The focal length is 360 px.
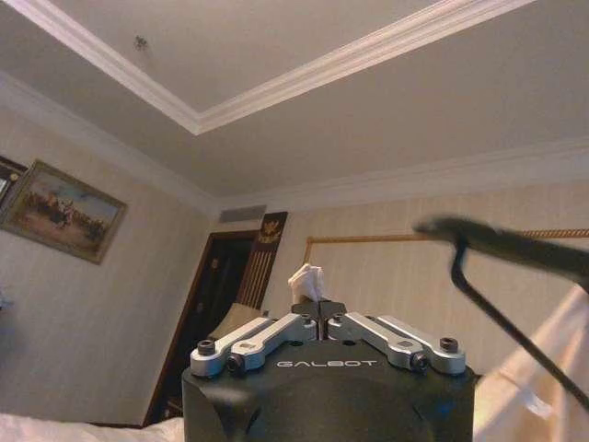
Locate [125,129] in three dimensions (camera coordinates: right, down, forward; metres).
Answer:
(-1.512, -0.851, 3.201)

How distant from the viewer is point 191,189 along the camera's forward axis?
399.9 centimetres

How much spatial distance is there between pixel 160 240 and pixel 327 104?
7.819 ft

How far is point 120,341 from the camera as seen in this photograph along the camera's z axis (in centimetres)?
340.8

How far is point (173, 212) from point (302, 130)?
6.452 ft

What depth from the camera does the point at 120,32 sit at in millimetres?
2265

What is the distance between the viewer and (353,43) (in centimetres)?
192.3

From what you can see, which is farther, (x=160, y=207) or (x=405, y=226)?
(x=160, y=207)

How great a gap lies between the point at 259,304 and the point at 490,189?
1.977 metres

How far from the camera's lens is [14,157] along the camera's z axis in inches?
113.63

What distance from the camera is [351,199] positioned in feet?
9.684

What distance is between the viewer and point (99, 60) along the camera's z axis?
2442 millimetres

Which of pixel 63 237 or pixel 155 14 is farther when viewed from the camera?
pixel 63 237

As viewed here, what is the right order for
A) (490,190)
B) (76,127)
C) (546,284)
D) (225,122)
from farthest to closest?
1. (76,127)
2. (225,122)
3. (490,190)
4. (546,284)

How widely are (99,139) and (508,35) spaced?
10.744 feet

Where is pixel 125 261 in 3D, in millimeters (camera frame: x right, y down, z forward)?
(-1647, 352, 3492)

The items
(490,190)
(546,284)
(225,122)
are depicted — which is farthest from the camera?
(225,122)

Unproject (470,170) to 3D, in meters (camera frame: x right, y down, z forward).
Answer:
(1.146, -0.359, 2.379)

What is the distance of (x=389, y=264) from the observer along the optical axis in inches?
97.50

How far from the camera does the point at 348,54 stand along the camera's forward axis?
1.955 metres

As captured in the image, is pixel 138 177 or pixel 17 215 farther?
pixel 138 177

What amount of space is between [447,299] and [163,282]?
2.806 meters

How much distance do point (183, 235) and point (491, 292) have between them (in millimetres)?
3049
